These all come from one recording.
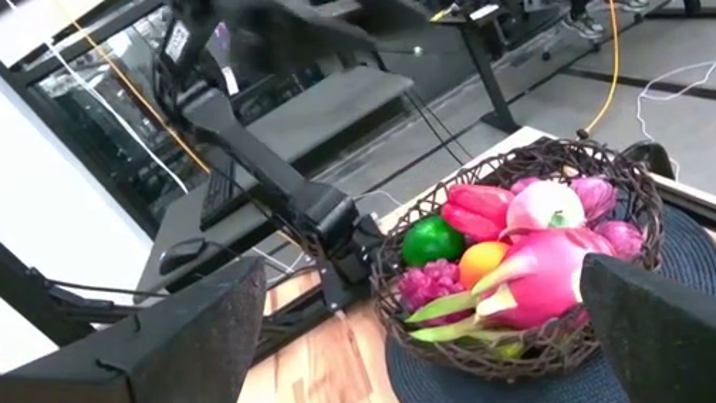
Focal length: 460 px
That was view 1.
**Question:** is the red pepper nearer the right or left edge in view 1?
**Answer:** right

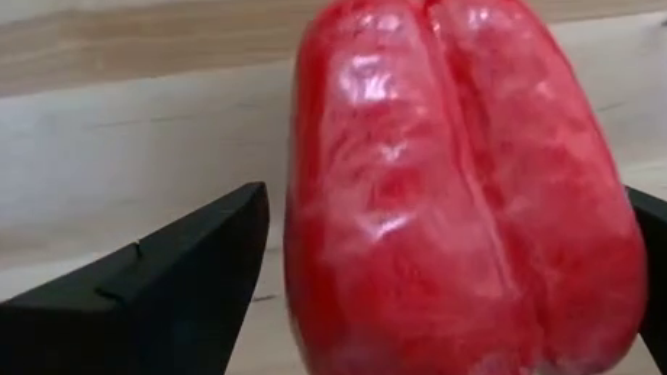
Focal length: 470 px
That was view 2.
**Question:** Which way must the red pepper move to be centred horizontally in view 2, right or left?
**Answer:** left

